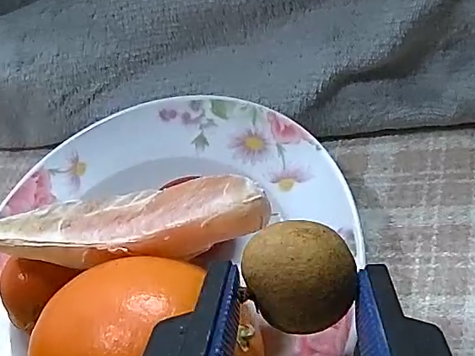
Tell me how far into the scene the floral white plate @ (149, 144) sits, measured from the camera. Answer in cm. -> Roughly 23.1 centimetres from the viewpoint.
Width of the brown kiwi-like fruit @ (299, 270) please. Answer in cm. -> Just about 2.5 centimetres.
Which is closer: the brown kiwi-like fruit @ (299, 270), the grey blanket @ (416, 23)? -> The brown kiwi-like fruit, it seems.
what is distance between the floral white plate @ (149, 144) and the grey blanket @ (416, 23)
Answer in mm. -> ~128 millimetres
